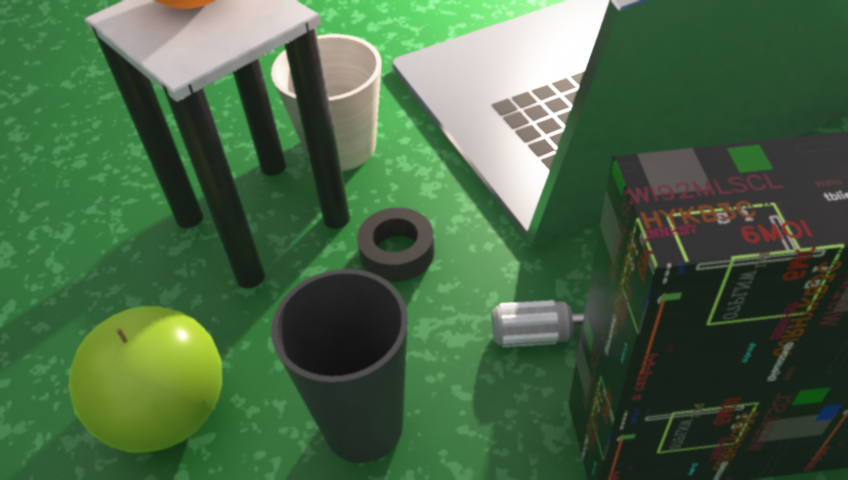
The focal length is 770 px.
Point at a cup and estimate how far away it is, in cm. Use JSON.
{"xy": [346, 342], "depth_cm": 44.0}
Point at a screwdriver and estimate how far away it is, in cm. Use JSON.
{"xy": [533, 323], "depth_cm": 47.6}
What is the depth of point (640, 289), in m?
0.294
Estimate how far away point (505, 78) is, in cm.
65.9
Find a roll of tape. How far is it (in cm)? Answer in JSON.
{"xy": [392, 227], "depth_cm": 55.4}
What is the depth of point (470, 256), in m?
0.545
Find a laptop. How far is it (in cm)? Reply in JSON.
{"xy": [623, 92], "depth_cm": 41.3}
